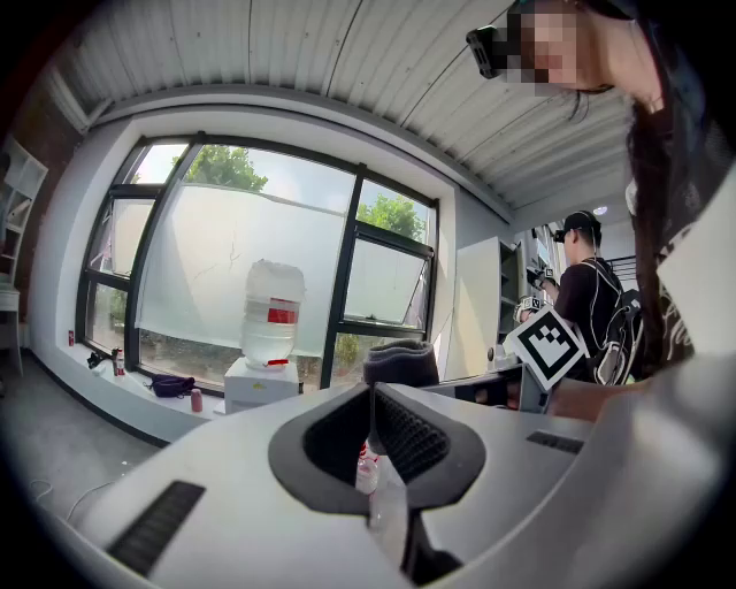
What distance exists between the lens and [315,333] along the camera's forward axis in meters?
1.317

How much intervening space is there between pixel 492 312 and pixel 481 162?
1.660 meters

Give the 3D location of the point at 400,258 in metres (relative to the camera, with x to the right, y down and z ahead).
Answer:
(0.280, -0.379, 1.626)

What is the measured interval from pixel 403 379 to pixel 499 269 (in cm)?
129.1

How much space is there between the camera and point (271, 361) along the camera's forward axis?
2.199 feet

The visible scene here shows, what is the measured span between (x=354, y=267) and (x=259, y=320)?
0.929 metres

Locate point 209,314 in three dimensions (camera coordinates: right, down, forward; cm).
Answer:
(-121.7, 12.6, 103.6)

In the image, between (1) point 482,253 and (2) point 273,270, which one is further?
(1) point 482,253

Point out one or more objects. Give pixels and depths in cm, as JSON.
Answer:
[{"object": "dispenser", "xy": [261, 387], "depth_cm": 58.7}, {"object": "cloth", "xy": [400, 361], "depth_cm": 17.8}]

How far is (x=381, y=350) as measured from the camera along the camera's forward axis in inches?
7.43

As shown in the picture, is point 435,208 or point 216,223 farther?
point 435,208

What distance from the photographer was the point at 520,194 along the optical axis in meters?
1.678

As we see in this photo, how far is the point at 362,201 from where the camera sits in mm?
1536

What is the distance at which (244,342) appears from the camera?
63.6 cm

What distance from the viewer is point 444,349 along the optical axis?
143.3 cm

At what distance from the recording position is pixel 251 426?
0.053 meters

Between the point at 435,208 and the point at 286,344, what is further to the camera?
the point at 435,208

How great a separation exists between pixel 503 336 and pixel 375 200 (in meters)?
1.618
